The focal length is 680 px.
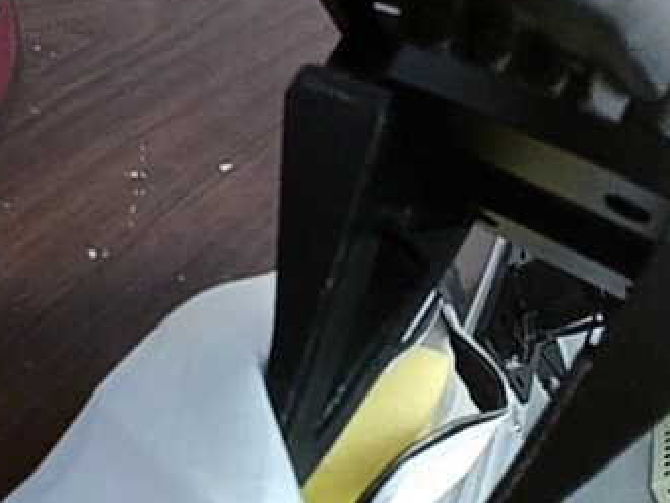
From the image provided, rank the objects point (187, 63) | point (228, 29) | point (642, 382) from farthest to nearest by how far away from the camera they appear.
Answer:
point (228, 29), point (187, 63), point (642, 382)

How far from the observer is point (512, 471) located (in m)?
0.099

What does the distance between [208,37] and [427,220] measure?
0.286 meters

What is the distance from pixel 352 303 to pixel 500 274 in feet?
1.449

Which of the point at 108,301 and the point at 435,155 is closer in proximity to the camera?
the point at 435,155

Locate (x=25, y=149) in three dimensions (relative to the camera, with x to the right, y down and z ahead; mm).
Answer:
(-121, -42, 248)

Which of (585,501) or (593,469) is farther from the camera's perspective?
(585,501)

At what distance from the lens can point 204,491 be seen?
3.78 inches

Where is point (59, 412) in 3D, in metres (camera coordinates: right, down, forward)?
(-0.094, 0.054, 0.215)

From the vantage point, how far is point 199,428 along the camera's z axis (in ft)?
0.349

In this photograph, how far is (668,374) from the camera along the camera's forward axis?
0.087m

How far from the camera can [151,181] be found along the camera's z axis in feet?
0.970

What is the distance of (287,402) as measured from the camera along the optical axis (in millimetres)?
116

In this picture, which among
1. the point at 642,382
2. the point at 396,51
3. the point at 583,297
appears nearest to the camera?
the point at 642,382

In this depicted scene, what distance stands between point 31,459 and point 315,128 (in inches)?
6.19

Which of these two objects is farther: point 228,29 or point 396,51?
point 228,29

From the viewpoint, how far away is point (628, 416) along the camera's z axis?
0.090 meters

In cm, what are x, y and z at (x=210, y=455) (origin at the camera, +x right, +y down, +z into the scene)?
(-1.9, 3.2, 10.2)

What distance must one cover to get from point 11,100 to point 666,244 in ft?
0.812

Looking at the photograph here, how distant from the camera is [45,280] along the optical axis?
0.232 meters

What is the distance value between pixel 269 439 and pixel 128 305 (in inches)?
6.61

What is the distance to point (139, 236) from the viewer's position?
0.909ft

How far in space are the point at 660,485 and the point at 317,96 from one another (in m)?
0.727
